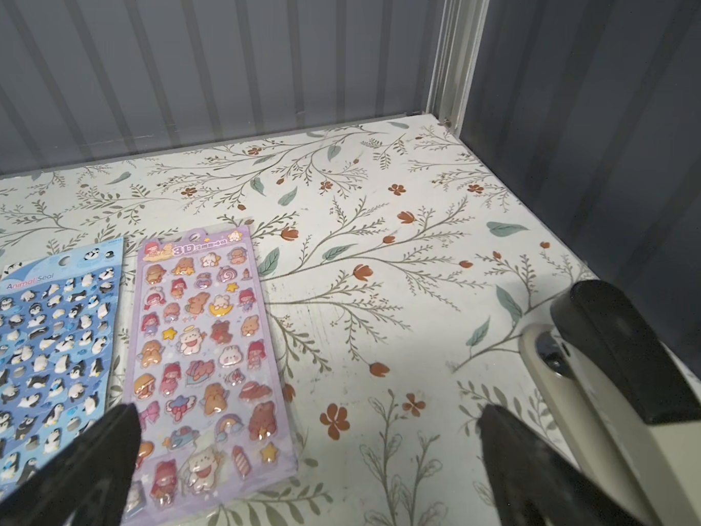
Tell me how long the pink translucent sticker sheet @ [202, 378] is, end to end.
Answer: 19.6 centimeters, roughly.
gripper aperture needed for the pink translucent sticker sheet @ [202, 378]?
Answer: About 9.2 centimeters.
